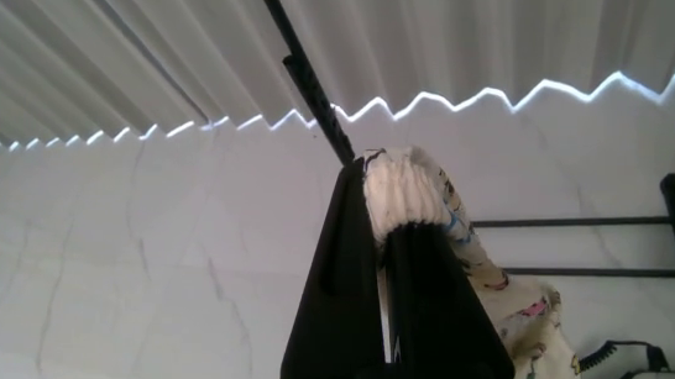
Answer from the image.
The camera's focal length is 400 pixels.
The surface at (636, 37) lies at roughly 1.13 m from the camera.
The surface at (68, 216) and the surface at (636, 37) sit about 2.30 m from each other.
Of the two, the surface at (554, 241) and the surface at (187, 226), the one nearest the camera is the surface at (554, 241).
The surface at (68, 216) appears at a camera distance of 1.83 m.
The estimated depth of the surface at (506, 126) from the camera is 1.33 m.
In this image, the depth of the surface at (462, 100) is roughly 1.42 m.
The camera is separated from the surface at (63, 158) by 2.06 m.
